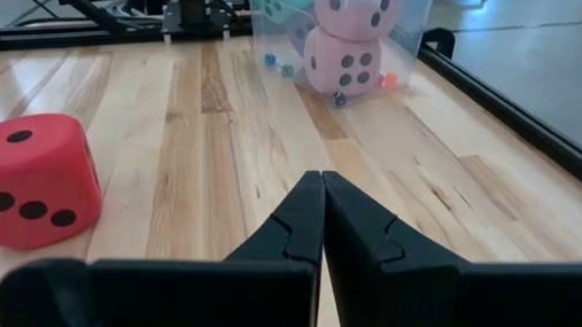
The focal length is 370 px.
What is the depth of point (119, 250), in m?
0.287
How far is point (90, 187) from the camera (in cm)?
29.1
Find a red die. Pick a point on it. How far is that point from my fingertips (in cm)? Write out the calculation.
Where the fingertips would meet: at (322, 185), depth ≈ 10.9 cm
Red die: at (29, 180), depth ≈ 25.8 cm
Forward = object depth − fingertip depth = 25.8 − 10.9 = 14.9 cm
Right of the fingertips ≈ -19.0 cm
Down from the fingertips ≈ 2.3 cm
Straight-line distance = √(forward² + right² + down²) = √(14.9² + (-19.0)² + 2.3²) = 24.3 cm
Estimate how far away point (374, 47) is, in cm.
46.4
